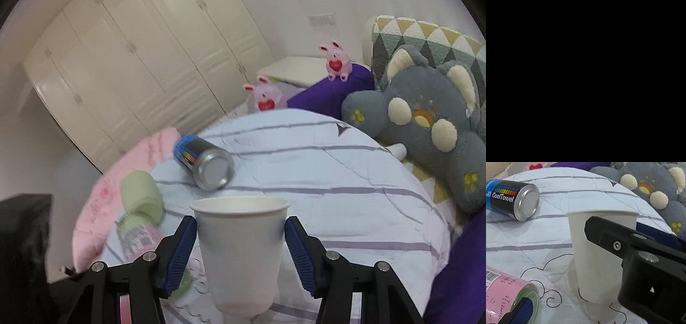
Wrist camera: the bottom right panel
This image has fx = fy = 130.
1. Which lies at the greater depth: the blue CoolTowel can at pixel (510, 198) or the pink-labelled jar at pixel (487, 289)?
the blue CoolTowel can
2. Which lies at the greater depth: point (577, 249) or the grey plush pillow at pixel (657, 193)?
the grey plush pillow at pixel (657, 193)
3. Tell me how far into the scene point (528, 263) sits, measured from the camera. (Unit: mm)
~174mm
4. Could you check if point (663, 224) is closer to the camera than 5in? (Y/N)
N
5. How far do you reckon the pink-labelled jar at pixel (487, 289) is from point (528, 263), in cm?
~8.2cm
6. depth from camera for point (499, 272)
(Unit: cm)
~11.5cm
